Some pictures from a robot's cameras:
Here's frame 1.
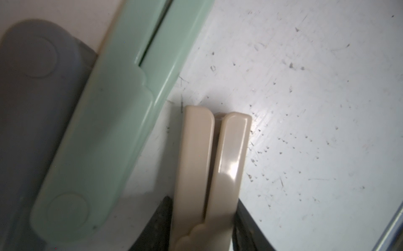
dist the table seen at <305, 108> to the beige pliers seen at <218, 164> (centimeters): 8.5
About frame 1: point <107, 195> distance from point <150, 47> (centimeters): 6.8
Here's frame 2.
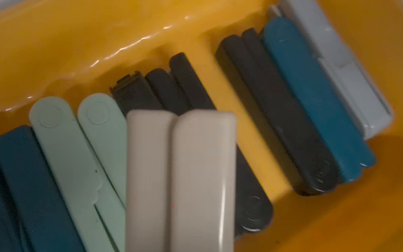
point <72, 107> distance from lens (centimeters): 22.4
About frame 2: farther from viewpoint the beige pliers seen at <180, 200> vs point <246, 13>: point <246, 13>
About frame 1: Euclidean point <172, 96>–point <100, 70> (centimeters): 4.1
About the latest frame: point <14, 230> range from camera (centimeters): 16.7
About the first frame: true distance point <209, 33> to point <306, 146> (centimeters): 10.8
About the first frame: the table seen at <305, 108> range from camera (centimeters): 10.9
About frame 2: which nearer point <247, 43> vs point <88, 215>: point <88, 215>
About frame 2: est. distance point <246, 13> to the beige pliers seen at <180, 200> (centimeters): 24.1
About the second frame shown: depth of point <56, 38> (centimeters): 19.6
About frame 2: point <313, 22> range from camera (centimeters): 24.5
